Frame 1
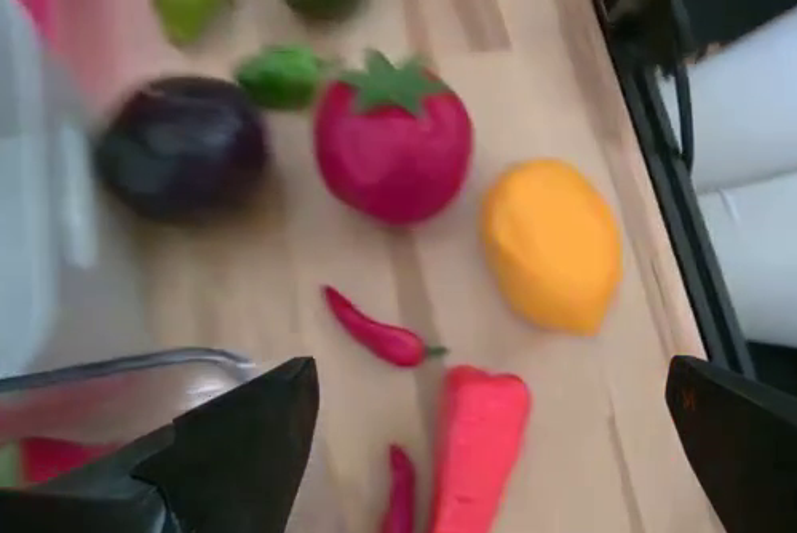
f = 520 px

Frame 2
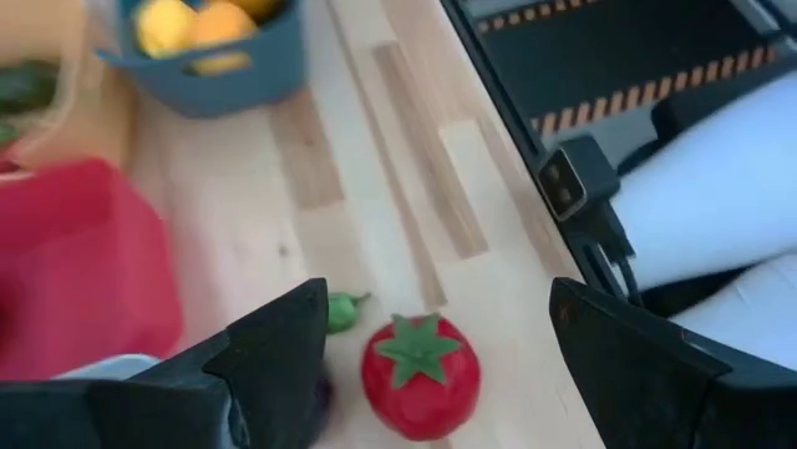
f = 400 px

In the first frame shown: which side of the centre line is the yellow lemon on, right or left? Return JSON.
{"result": "right"}
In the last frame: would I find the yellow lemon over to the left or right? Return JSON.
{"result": "left"}
